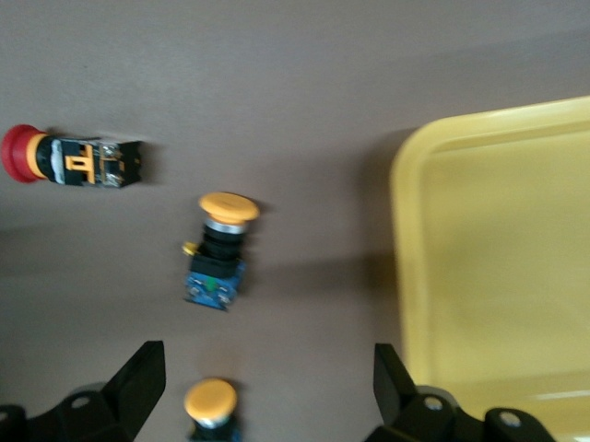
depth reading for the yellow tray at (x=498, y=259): 262mm
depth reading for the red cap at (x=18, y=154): 225mm
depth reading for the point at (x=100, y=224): 266mm
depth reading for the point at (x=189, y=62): 235mm
